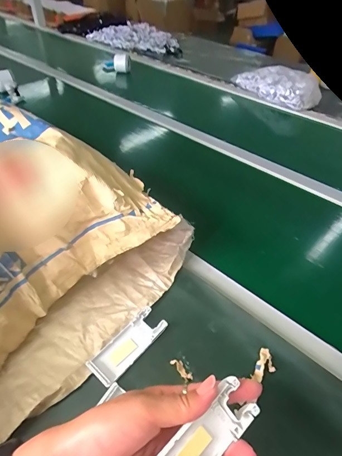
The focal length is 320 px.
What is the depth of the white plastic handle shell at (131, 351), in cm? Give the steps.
Endpoints: (99, 380), (164, 320)
Actual size ≈ 11.0 cm
Apparent size = √((164 − 99)² + (380 − 320)²) = 88 px
Depth = focal length × actual size / apparent size = 320 × 11.0 / 88 = 40.0 cm
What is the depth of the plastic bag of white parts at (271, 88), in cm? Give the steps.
Endpoints: (235, 75), (321, 99)
Actual size ≈ 28.5 cm
Apparent size = √((321 − 235)² + (99 − 75)²) = 89 px
Depth = focal length × actual size / apparent size = 320 × 28.5 / 89 = 102.5 cm
